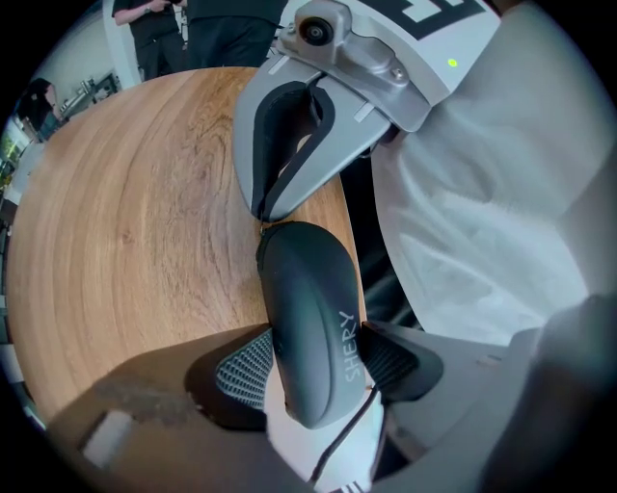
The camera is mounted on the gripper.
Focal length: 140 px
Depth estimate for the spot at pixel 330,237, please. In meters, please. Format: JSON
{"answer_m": 0.096}
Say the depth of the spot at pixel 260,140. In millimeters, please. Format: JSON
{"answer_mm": 79}
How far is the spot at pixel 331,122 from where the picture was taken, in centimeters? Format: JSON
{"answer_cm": 6.7}
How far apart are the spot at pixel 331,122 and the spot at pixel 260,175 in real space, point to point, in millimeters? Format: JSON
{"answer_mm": 55}
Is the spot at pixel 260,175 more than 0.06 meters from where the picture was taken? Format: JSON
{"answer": true}
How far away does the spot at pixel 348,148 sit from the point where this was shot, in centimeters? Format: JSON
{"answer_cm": 7.3}
